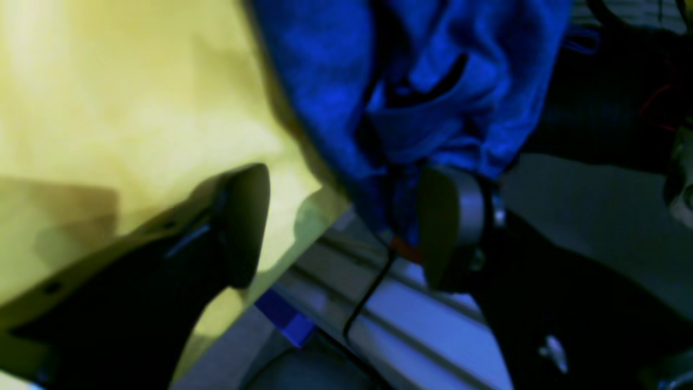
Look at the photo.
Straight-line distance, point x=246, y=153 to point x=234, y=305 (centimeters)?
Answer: 6.2
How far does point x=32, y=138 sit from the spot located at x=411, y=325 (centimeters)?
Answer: 16.2
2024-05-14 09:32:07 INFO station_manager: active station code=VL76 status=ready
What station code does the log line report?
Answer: The log line reports station code VL76.
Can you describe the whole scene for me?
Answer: Two dark gripper fingers reach in from the bottom edge over a broad yellow surface and a crumpled piece of blue fabric. On the right and below are grey surfaces, with a thin dark cable running near the lower middle. The upper right corner is mostly dark.
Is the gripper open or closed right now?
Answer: It is open.
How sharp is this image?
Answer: The image is soft and somewhat blurry, with little fine detail visible.
